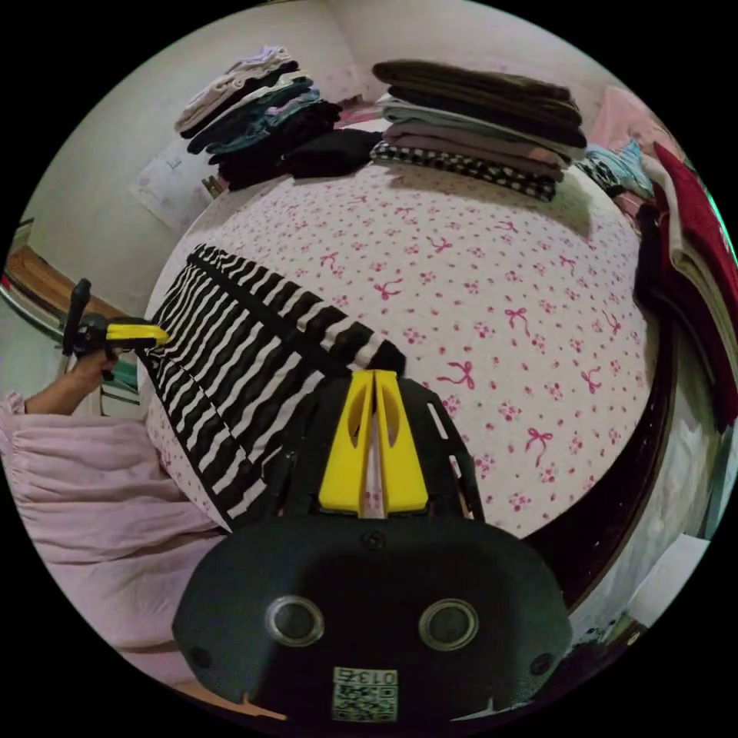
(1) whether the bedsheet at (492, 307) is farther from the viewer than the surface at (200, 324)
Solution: no
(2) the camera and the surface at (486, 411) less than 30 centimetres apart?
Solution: yes
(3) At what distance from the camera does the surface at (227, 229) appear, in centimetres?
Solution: 35.4 centimetres or so.
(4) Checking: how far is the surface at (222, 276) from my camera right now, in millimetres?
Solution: 272 millimetres from the camera.
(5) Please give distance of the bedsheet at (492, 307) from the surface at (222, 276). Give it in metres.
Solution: The distance is about 0.370 metres.
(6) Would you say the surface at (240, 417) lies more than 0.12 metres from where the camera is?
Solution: yes
